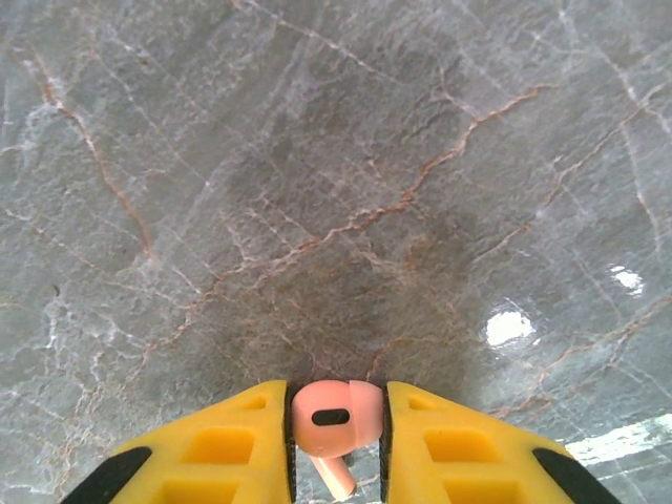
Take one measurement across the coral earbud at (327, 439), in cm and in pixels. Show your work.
Real size ≈ 1.7 cm
Opposite edges: (296, 439), (376, 439)
Size in pixels = 376 − 296 = 80 px
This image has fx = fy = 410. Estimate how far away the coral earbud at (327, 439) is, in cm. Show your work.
Distance = focal length × real size / size in pixels = 410 × 1.7 / 80 = 8.7 cm
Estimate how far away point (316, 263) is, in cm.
8.4
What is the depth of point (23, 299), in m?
0.093
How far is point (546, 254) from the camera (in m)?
0.080
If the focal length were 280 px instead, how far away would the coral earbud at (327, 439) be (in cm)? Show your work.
Distance = focal length × real size / size in pixels = 280 × 1.7 / 80 = 6.0 cm
